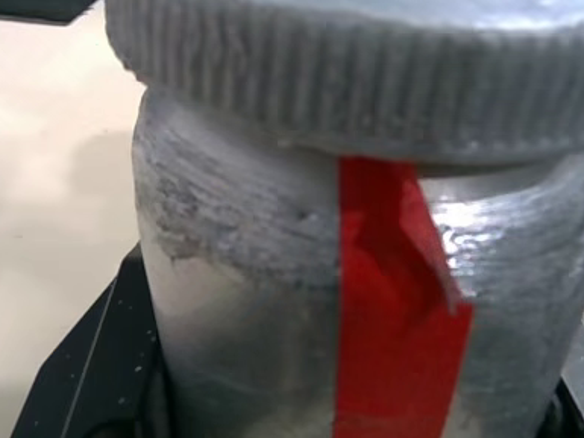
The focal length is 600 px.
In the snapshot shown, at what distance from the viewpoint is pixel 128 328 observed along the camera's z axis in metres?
0.064

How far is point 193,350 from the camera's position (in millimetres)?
58

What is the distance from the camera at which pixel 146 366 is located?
0.061m

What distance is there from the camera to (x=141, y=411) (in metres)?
0.057

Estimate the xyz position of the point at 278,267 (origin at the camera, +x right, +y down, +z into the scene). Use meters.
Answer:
(-0.001, 0.004, 0.054)

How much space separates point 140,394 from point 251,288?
16 mm

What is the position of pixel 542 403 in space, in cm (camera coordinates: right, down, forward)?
(2.5, 1.9, 6.1)

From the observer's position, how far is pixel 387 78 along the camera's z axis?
4.9 cm

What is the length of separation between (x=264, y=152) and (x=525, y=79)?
23mm

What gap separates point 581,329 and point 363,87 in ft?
0.130

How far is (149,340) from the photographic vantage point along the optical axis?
0.063 meters

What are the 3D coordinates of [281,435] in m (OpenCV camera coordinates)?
(-0.001, 0.021, 0.058)

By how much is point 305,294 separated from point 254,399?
0.038ft

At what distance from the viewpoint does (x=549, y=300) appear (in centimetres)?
5.7

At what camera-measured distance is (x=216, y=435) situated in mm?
61

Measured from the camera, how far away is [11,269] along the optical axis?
0.934ft
